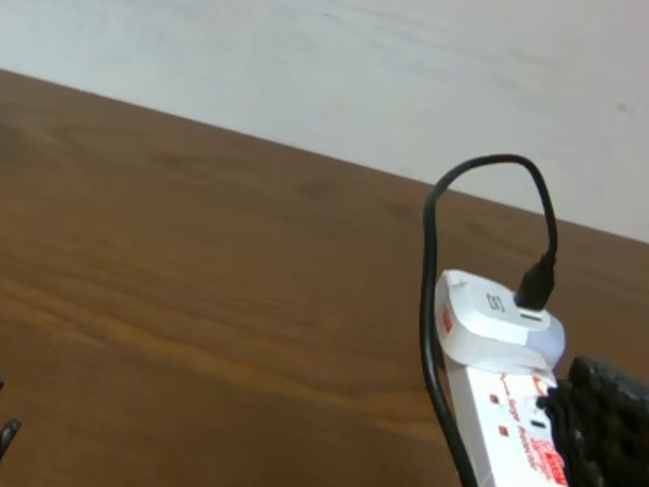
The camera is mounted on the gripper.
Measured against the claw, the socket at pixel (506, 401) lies right.
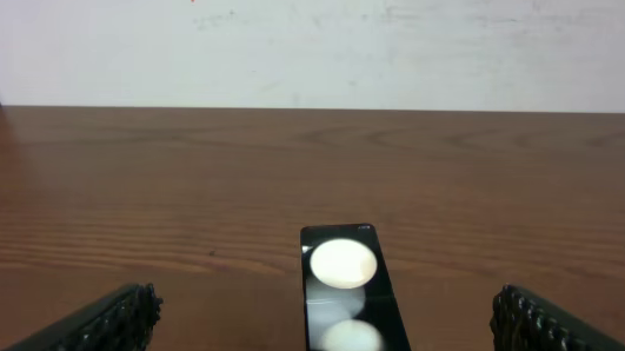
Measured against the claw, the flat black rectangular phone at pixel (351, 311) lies right.
